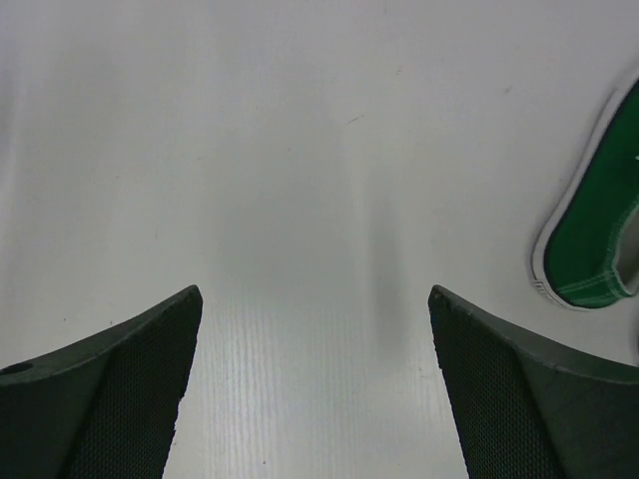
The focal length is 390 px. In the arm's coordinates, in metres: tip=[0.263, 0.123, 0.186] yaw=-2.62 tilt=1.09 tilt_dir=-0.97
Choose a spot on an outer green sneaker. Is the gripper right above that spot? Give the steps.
Outer green sneaker: pixel (584, 261)
Going straight down, the gripper lands at: (347, 311)
Offset right in the image: about 0.159 m
Offset up in the image: about 0.028 m
Image right, in the arm's axes = (cos(yaw), sin(yaw)) = (cos(-2.62), sin(-2.62)) = (-0.867, -0.498)
Image up, in the arm's axes = (-sin(yaw), cos(yaw)) = (0.498, -0.867)
Move = offset right * image right + offset up * image up = 0.159 * (-0.867, -0.498) + 0.028 * (0.498, -0.867) = (-0.124, -0.103) m
Goal = tip + move = (0.263, 0.123) + (-0.124, -0.103) = (0.139, 0.020) m
Distance to move = sqrt((-0.124)^2 + (-0.103)^2) = 0.161 m
Lined up (within 0.02 m)? 0.161 >= 0.02, so no
